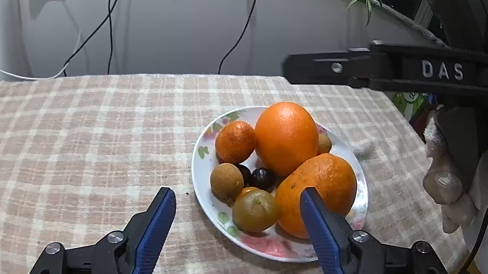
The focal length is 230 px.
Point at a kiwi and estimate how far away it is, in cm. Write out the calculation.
Location: (226, 182)
Endpoints: (215, 195), (237, 168)
Apparent size = √((237 − 215)² + (195 − 168)²) = 35 px
Actual size ≈ 2.8 cm
Distance from the camera = focal length × actual size ÷ apparent size = 230 × 2.8 ÷ 35 = 18.4 cm
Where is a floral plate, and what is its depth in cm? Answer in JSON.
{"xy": [274, 244], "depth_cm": 15.9}
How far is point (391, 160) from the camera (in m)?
0.30
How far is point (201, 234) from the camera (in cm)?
17.8
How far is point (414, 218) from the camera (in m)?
0.22
